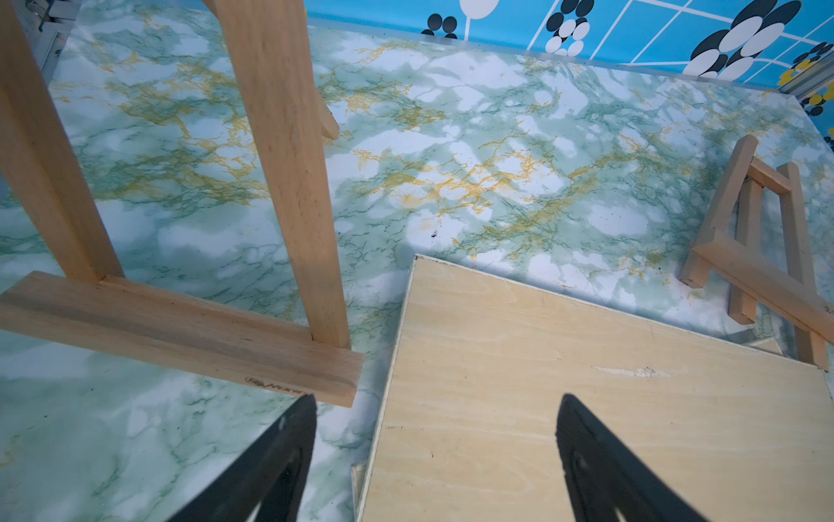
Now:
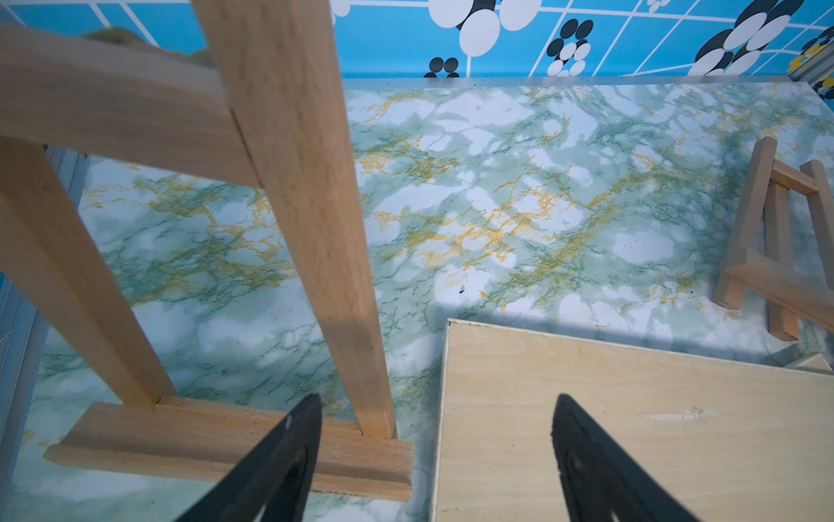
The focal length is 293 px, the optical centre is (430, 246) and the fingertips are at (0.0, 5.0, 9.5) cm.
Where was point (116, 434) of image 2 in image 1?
[54, 301]
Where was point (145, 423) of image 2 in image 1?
[86, 296]
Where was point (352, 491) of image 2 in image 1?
[294, 386]
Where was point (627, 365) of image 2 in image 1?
[588, 321]
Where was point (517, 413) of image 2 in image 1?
[474, 348]
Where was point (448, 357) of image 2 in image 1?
[411, 288]
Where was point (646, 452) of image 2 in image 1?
[596, 400]
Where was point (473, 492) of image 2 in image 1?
[420, 414]
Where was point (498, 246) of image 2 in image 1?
[475, 199]
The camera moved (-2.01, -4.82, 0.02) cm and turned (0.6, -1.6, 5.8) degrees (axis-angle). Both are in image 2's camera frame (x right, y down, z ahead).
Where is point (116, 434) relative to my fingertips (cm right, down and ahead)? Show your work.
Match in image 1: (54, 301)
Lens distortion: small, but non-square pixels can throw off triangulation
Depth by eye ≈ 16.4 cm
Right of the camera ≈ -17.7 cm
Down from the camera ≈ 9.9 cm
Offset = (right, down, depth) − fingertips = (-17.7, 9.9, 16.4) − (0.0, 5.0, 9.5) = (-17.7, 4.9, 6.9) cm
Between the fingers? no
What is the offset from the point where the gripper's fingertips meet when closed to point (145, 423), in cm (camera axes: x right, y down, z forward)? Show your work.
Match in image 1: (86, 296)
Lens distortion: small, but non-square pixels can throw off triangulation
Depth by eye ≈ 16.9 cm
Right of the camera ≈ -16.5 cm
Down from the camera ≈ 9.6 cm
Offset = (right, down, depth) − fingertips = (-16.5, 9.6, 16.9) − (0.0, 5.0, 9.5) = (-16.5, 4.6, 7.4) cm
Between the fingers? no
